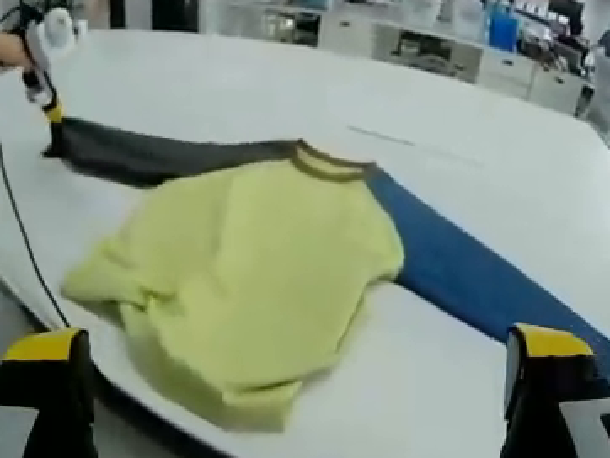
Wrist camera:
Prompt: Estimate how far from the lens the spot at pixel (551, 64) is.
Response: 1852 millimeters

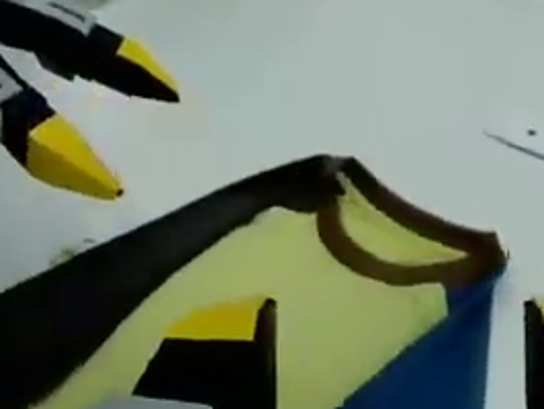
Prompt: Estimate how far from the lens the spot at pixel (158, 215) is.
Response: 368 millimeters

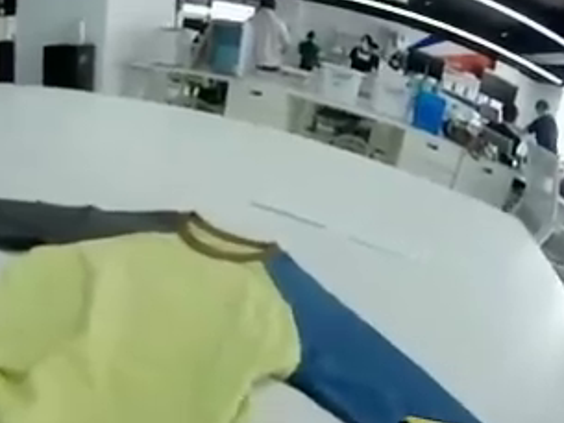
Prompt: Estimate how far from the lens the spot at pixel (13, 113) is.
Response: 931 millimeters

